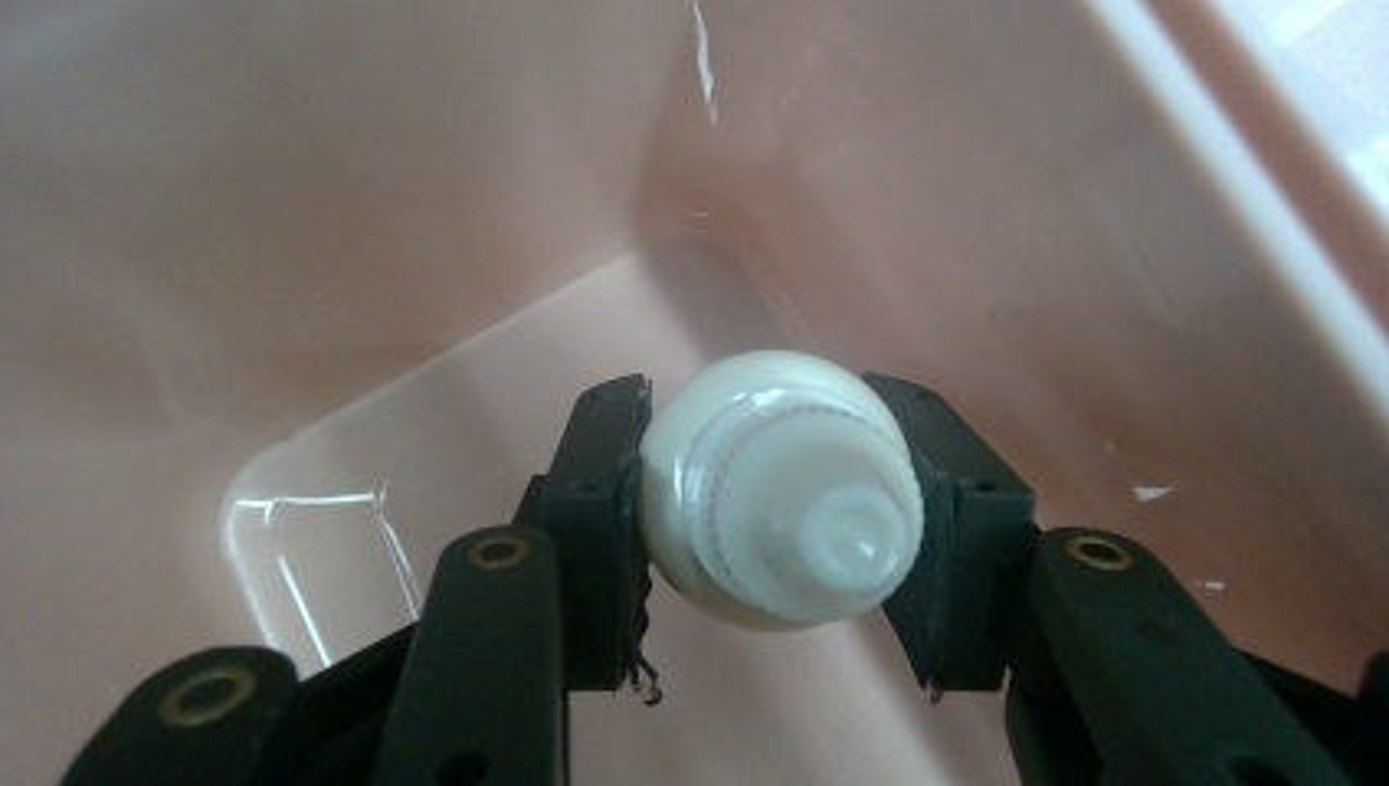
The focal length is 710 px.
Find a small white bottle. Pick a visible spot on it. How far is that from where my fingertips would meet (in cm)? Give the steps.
Where the fingertips would meet: at (749, 433), depth ≈ 11.2 cm
Small white bottle: at (774, 492), depth ≈ 7.2 cm
Ahead = object depth - fingertip depth = 7.2 - 11.2 = -4.0 cm
Right of the fingertips ≈ -0.1 cm
Down from the fingertips ≈ 0.4 cm
Distance = sqrt(ahead^2 + right^2 + down^2) = sqrt((-4.0)^2 + (-0.1)^2 + 0.4^2) = 4.0 cm
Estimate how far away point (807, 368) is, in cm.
8.4
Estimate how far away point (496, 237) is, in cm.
13.9
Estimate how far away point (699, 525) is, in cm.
7.6
